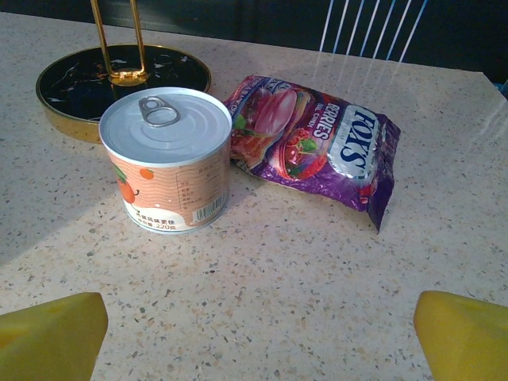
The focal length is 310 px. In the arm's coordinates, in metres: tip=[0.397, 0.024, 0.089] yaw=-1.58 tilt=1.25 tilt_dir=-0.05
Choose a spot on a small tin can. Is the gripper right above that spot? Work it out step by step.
Small tin can: at (168, 159)
Spot straight below the gripper: (242, 380)
Error right in the picture ~ -0.045 m
Error up in the picture ~ 0.087 m
Picture right, in the arm's axes = (cos(yaw), sin(yaw)) = (cos(-1.58), sin(-1.58)) = (-0.009, -1.000)
Picture up, in the arm's axes = (-sin(yaw), cos(yaw)) = (1.000, -0.009)
Move = error right * picture right + error up * picture up = -0.045 * (-0.009, -1.000) + 0.087 * (1.000, -0.009) = (0.087, 0.044) m
Target = tip + move = (0.397, 0.024) + (0.087, 0.044) = (0.484, 0.068) m
Length of the move = sqrt(0.087**2 + 0.044**2) = 0.097 m
Lined up (within 0.02 m)? 0.097 >= 0.02, so no
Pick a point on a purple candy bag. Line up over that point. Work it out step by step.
Purple candy bag: at (317, 143)
Spot straight below the gripper: (242, 380)
Error right in the picture ~ 0.049 m
Error up in the picture ~ 0.145 m
Picture right, in the arm's axes = (cos(yaw), sin(yaw)) = (cos(-1.58), sin(-1.58)) = (-0.009, -1.000)
Picture up, in the arm's axes = (-sin(yaw), cos(yaw)) = (1.000, -0.009)
Move = error right * picture right + error up * picture up = 0.049 * (-0.009, -1.000) + 0.145 * (1.000, -0.009) = (0.145, -0.050) m
Target = tip + move = (0.397, 0.024) + (0.145, -0.050) = (0.542, -0.026) m
Length of the move = sqrt(0.145**2 + (-0.050)**2) = 0.153 m
Lined up to begin with (within 0.02 m)? 0.153 >= 0.02, so no
